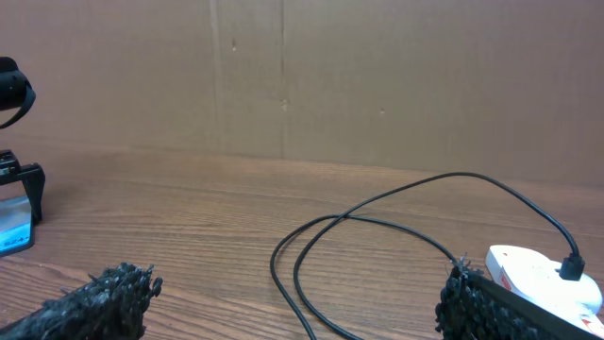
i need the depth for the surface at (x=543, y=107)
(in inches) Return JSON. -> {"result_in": 20.7}
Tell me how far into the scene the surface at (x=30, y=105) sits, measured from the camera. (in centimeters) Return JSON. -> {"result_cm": 43.3}
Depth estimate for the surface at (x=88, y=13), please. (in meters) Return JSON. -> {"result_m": 0.638}
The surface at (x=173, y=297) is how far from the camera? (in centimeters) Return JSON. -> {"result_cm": 32.5}
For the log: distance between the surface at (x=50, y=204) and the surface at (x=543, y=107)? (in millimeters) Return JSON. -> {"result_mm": 846}
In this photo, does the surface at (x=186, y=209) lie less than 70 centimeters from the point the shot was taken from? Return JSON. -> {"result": true}
